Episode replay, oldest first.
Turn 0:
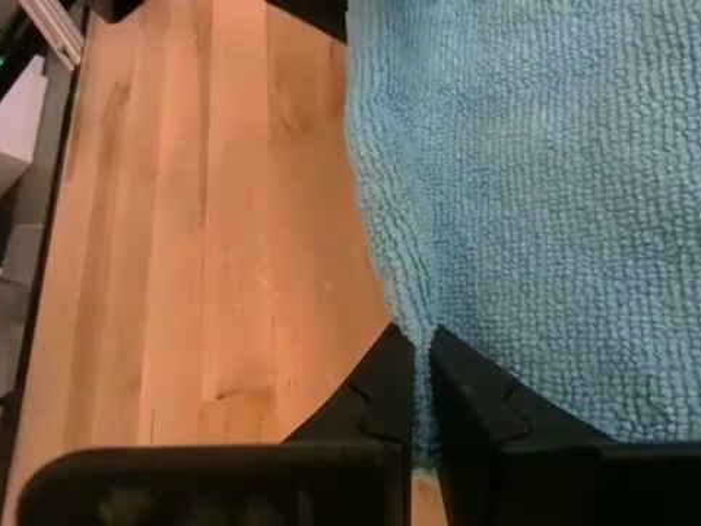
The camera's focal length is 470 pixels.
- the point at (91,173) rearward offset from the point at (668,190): 24cm.
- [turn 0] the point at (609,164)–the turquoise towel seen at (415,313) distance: 5cm.
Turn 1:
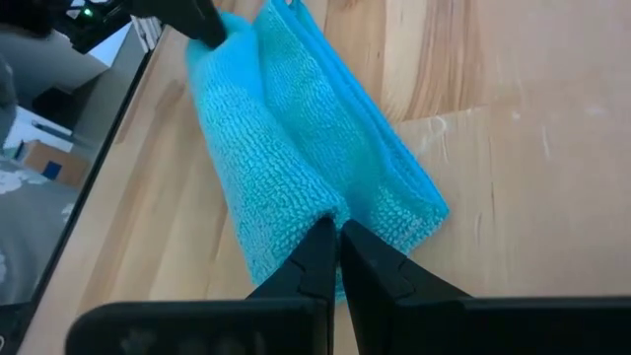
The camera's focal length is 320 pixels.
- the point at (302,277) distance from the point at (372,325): 2cm.
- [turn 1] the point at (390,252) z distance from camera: 8cm.
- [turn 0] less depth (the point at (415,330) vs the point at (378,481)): The point at (378,481).
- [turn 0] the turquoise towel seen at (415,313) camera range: 10cm.
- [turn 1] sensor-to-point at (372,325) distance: 7cm.
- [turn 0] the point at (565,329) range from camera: 10cm.
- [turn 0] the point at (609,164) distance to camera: 10cm.
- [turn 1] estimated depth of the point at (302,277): 7cm.
